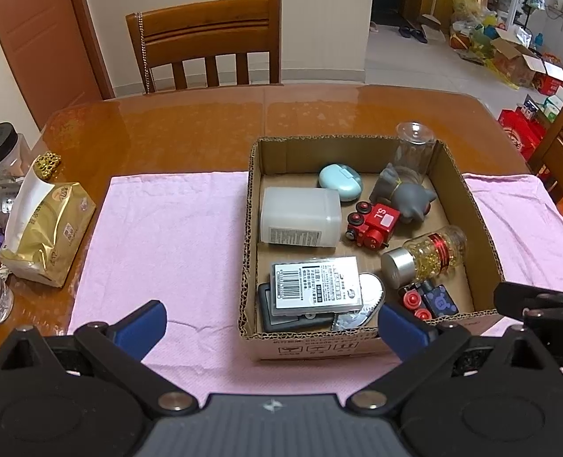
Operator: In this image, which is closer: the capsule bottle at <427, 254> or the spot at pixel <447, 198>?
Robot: capsule bottle at <427, 254>
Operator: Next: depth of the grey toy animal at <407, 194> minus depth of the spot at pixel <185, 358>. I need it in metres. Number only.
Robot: 0.056
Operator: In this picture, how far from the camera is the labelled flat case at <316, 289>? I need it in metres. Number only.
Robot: 0.306
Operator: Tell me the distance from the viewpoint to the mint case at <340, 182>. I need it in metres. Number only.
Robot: 0.392
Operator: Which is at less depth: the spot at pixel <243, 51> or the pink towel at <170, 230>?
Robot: pink towel at <170, 230>
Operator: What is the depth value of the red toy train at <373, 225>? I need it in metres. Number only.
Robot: 0.342
